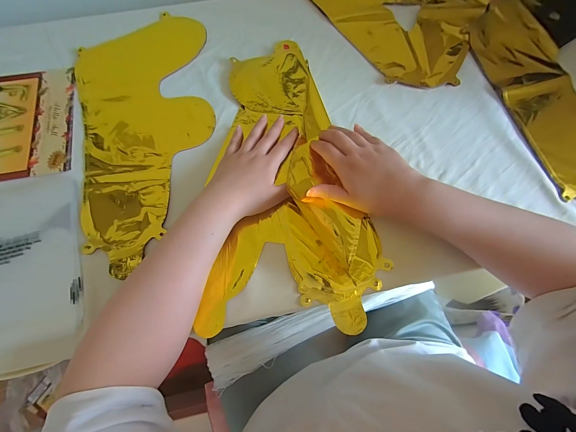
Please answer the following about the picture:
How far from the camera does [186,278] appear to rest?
27.9 centimetres

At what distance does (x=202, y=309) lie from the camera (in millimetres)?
315

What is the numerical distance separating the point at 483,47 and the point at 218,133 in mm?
467

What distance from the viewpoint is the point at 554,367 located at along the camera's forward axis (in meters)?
0.246

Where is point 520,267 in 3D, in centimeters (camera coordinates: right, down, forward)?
(25.2, 5.6, 28.3)

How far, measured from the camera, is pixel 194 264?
285mm

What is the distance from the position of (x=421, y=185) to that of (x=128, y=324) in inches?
13.54

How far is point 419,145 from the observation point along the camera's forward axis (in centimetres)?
39.2

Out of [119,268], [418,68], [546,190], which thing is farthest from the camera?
[418,68]

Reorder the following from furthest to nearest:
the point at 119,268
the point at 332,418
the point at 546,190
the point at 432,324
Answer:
the point at 432,324 > the point at 546,190 > the point at 119,268 > the point at 332,418

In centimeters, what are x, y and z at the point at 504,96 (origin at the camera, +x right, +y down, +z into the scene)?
(34.2, -18.8, 41.3)

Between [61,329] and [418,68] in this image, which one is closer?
[61,329]

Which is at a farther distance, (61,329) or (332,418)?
(61,329)

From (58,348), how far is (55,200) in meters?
0.194

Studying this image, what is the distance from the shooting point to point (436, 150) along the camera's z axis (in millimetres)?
389

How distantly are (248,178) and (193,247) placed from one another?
0.107m

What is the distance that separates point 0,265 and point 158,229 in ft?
0.659

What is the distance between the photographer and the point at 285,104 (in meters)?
0.409

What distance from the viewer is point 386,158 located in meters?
0.322

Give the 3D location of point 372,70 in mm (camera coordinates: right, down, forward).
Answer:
(140, -239, 429)

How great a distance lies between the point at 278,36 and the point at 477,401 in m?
0.554

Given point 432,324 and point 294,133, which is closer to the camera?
point 294,133

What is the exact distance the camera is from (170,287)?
0.272 meters
